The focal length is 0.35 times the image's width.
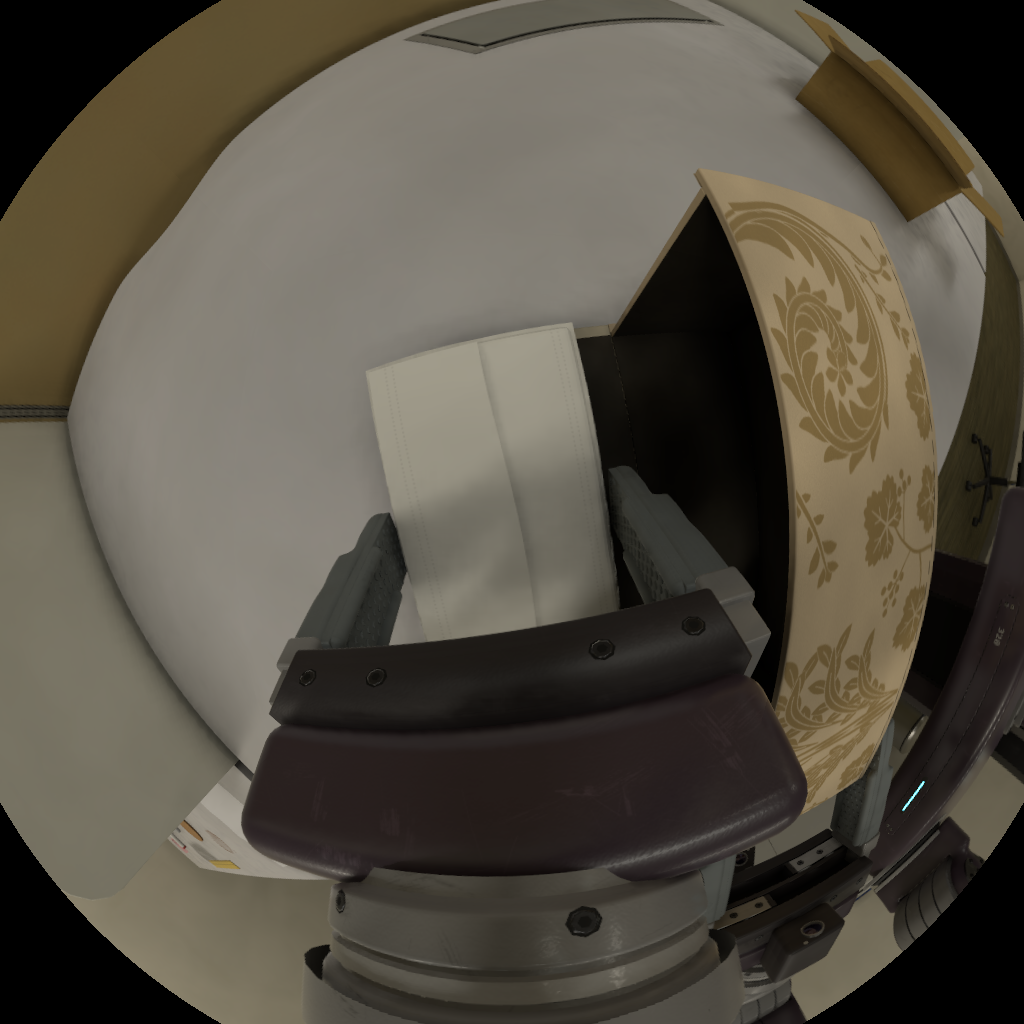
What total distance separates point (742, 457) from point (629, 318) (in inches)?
4.10

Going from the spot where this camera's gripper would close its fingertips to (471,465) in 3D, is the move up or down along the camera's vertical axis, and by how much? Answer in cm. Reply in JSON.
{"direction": "up", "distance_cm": 2.1}

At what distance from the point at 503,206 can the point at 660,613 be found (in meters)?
0.238

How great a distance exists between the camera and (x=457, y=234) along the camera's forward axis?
0.169m

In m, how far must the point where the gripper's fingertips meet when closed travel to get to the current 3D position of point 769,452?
0.151

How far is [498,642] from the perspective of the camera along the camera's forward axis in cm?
6.4

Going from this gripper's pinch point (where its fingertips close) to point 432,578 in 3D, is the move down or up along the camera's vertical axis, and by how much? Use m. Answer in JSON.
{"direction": "down", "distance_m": 0.026}

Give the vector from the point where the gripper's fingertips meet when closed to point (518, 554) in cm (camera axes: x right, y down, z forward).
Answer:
(0.7, 1.4, -1.3)

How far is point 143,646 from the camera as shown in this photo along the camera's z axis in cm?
23.1

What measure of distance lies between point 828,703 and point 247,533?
1.047 ft

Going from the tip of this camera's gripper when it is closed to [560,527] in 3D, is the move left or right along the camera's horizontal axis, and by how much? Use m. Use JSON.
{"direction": "right", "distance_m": 0.024}

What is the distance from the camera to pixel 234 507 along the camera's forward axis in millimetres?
201

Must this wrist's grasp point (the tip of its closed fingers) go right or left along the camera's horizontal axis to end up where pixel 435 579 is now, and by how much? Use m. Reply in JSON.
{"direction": "left", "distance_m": 0.028}

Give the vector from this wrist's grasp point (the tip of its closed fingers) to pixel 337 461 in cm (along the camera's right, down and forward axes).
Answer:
(-10.0, -3.3, 3.9)

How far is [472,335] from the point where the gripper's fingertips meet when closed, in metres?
0.105

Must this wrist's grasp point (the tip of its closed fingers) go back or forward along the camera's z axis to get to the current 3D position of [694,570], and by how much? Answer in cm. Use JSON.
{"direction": "back", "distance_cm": 7.2}

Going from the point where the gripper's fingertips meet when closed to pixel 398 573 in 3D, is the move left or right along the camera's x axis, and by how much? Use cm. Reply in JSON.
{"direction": "left", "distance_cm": 4.4}

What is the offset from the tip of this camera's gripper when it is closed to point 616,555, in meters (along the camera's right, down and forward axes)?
(0.062, 0.021, 0.035)

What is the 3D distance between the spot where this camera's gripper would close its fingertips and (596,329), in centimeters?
11.5

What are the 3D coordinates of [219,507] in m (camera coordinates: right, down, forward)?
(-0.219, -0.003, 0.202)
